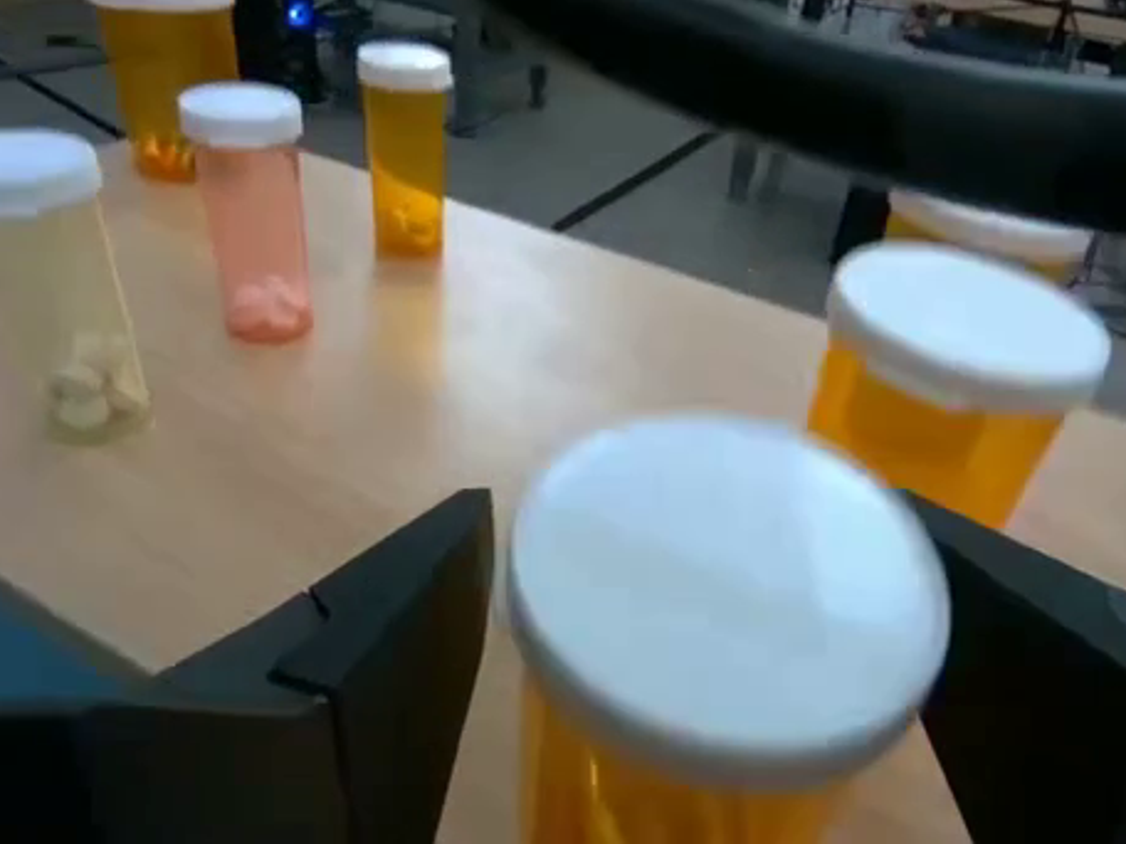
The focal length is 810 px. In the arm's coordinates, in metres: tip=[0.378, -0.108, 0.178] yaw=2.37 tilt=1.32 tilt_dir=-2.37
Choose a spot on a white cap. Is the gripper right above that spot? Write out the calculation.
White cap: at (729, 583)
Spot straight below the gripper: (662, 732)
Gap right in the image ≈ -0.003 m
Gap up in the image ≈ -0.029 m (as if seen from straight overhead; perspective puts the point's pixel above the landing spot)
Image right, in the arm's axes = (cos(yaw), sin(yaw)) = (cos(2.37), sin(2.37)) = (-0.717, 0.697)
Image up, in the arm's axes = (-sin(yaw), cos(yaw)) = (-0.697, -0.717)
Move = gap right · image right + gap up · image up = -0.003 · (-0.717, 0.697) + (-0.029) · (-0.697, -0.717) = (0.022, 0.019) m
Goal = tip + move = (0.378, -0.108) + (0.022, 0.019) = (0.400, -0.089) m
Distance to move = √(0.022² + 0.019²) = 0.029 m
Lined up (within 0.02 m)? 0.029 ≥ 0.02, so no
